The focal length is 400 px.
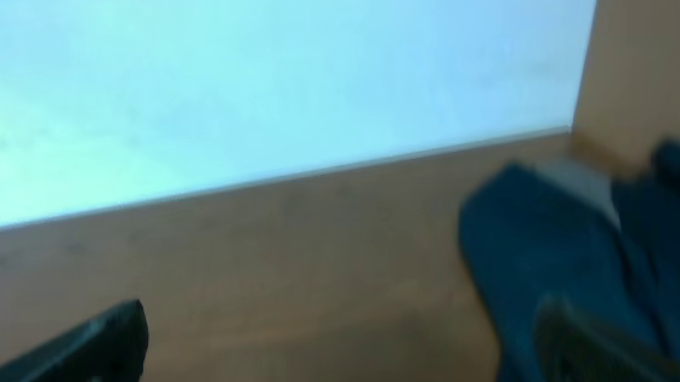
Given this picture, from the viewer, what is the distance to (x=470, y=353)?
0.378 metres

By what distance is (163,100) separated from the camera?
1.980 feet

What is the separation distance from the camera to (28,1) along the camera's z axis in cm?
51.0

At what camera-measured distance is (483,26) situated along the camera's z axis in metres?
0.636

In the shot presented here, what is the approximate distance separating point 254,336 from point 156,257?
221 millimetres

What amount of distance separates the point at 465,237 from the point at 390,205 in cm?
14.9

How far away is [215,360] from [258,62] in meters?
0.422

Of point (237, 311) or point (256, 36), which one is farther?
point (256, 36)

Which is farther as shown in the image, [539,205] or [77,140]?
[77,140]

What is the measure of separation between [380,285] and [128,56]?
1.574 ft

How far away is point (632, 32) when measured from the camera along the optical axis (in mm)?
593

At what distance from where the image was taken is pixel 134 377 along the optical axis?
9.0 centimetres

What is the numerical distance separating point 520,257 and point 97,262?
553 mm

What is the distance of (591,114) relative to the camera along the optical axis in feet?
2.294

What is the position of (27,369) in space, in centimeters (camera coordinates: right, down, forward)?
(-4.9, 2.8, 6.2)

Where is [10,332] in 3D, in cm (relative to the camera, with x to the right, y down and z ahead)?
(-38.9, 16.7, 45.9)

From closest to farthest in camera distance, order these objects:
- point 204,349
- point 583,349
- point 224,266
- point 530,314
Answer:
point 583,349 < point 530,314 < point 204,349 < point 224,266

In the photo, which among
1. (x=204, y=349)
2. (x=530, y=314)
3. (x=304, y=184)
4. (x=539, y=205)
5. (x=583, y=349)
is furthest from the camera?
(x=304, y=184)

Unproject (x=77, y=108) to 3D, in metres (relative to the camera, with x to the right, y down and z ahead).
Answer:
(-0.399, -0.125, 0.588)

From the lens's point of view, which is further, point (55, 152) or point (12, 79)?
point (55, 152)

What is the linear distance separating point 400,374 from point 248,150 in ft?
1.444

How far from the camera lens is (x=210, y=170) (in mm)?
677

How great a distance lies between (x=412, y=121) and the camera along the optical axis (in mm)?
699
